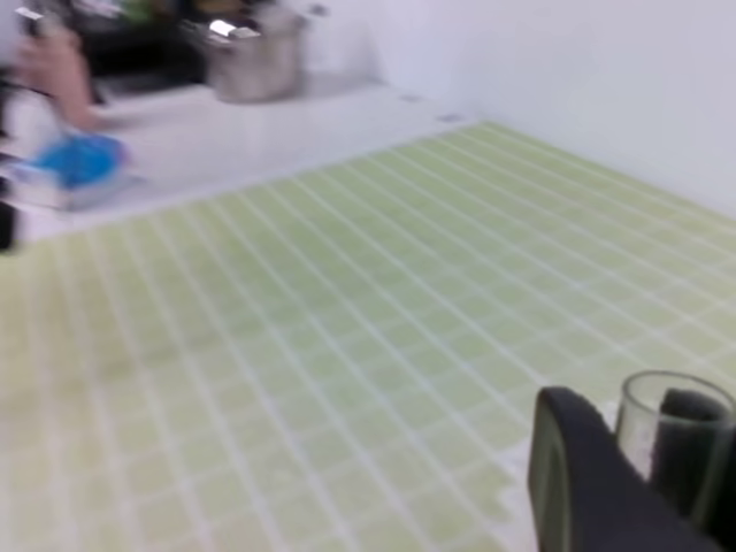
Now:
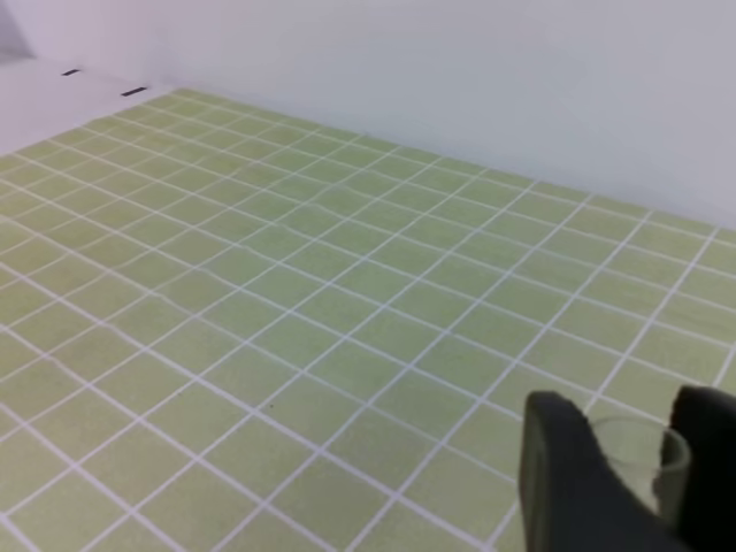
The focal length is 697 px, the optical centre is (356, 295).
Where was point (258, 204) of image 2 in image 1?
[516, 208]
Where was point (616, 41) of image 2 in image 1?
out of view
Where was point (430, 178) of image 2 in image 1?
[654, 208]
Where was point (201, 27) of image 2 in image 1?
[508, 76]
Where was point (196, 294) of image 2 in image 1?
[460, 258]
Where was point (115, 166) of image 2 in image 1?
[426, 171]
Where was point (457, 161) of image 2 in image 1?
[682, 199]
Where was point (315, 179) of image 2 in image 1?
[563, 197]
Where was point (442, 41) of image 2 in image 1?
[683, 107]
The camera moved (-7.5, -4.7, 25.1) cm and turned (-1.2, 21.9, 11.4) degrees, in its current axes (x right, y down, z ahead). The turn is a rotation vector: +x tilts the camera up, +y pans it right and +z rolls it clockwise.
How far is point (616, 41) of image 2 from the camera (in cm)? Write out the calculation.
In image 1: out of view, so can't triangulate
Estimated depth ≈ 51.0 cm
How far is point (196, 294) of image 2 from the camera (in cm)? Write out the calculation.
In image 1: (460, 258)
Lens distortion: small
Corrected for the turn = (460, 258) rotated by (1.2, -21.9, -11.4) degrees = (180, 249)
Disparity in y = 249 − 294 = -45 px
Pixels from centre = 249 − 295 = -46 px
Depth = (focal length × move down − pixels from centre × move ahead) ÷ disparity = (697 × (-4.7) − (-46) × 25.1) ÷ (-45) = (-3275.9 − (-1154.6)) ÷ (-45) = -2121.3 ÷ (-45) = 47.1 cm
